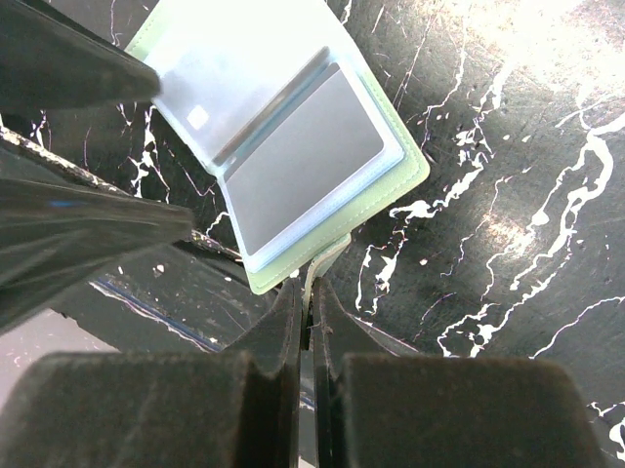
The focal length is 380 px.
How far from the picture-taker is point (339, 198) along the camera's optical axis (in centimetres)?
16.0

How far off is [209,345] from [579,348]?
233 millimetres

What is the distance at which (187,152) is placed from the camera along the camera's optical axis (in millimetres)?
225

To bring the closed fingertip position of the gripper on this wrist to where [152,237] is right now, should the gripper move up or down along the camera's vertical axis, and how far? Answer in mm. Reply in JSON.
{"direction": "up", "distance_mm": 20}

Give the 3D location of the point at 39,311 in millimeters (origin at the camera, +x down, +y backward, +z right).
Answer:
(25, -127, -92)

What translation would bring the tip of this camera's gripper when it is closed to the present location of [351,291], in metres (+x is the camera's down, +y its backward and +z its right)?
(0.012, -0.079, 0.024)

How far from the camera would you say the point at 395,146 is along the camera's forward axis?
14.7cm

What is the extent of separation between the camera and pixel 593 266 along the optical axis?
0.607 feet

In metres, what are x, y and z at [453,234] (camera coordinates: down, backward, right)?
(-0.002, -0.198, 0.073)

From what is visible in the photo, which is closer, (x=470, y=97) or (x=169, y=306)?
(x=470, y=97)

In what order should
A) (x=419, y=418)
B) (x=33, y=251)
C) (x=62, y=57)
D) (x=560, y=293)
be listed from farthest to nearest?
(x=560, y=293) > (x=62, y=57) > (x=33, y=251) > (x=419, y=418)

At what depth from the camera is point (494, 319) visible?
0.687 feet

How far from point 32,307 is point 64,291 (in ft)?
0.033

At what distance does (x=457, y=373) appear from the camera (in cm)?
3.2

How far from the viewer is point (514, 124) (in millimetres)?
172

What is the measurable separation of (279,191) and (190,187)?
79mm

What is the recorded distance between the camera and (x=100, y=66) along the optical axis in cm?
15.2

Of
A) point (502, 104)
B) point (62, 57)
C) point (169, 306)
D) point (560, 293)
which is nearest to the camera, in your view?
point (62, 57)

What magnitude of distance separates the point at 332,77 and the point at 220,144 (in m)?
0.070

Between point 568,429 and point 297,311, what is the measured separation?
0.265ft

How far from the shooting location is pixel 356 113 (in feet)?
0.525

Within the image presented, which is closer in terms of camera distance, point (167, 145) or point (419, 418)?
point (419, 418)

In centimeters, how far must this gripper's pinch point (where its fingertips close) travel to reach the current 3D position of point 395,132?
7.1

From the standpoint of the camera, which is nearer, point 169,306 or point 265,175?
point 265,175

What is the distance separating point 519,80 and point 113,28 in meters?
0.210

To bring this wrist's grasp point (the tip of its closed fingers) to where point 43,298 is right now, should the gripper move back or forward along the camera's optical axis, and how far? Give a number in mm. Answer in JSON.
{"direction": "back", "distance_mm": 24}

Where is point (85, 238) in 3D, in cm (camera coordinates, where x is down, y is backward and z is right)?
(0.0, -11.9, -7.1)
